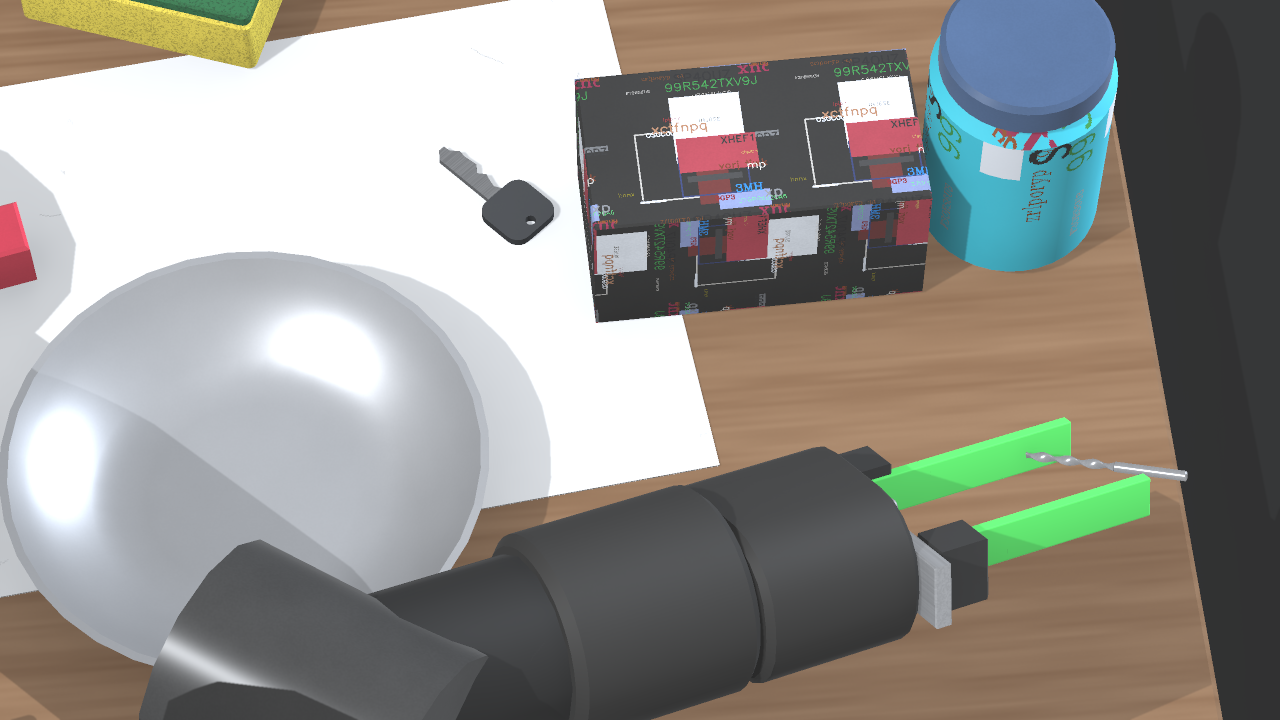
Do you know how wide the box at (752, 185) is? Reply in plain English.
Close to 12 cm.

